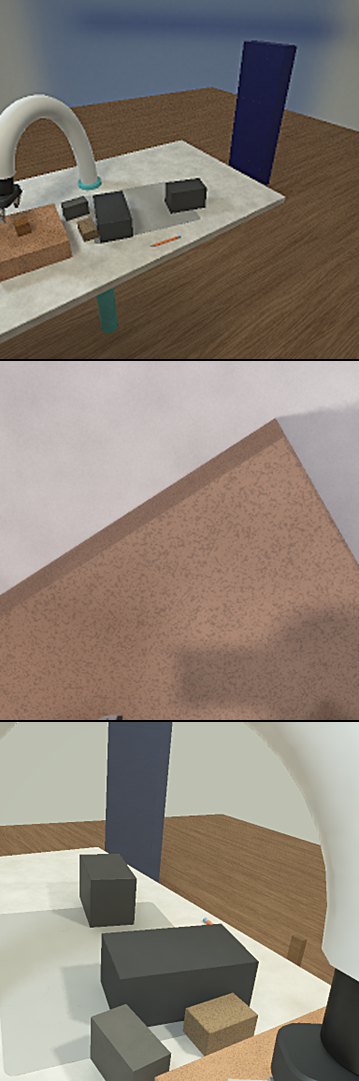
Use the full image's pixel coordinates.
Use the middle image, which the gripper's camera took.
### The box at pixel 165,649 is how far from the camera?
6.9 in

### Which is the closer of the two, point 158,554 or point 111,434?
Point 158,554

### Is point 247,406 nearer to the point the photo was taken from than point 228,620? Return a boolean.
False

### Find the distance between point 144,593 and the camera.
6.7 in

